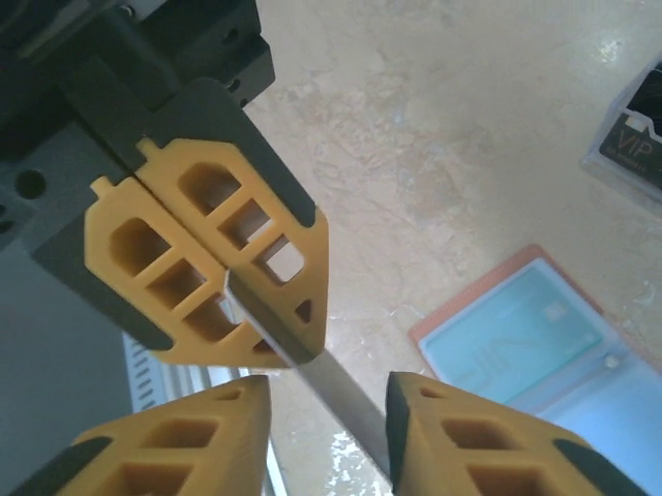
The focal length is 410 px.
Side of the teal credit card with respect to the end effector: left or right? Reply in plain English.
The lateral correction needed for the teal credit card is to the right.
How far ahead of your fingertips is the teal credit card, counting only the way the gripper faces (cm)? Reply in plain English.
The remaining forward travel before the fingers are even with the teal credit card is 12.8 cm.
